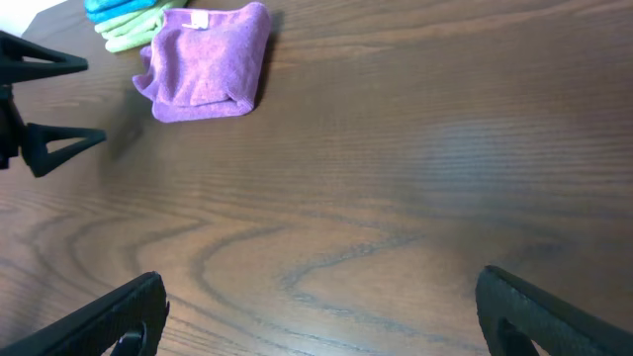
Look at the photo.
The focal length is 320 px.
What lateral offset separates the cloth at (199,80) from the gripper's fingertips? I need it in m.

0.123 m left

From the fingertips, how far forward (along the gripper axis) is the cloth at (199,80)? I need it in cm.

~27.7 cm

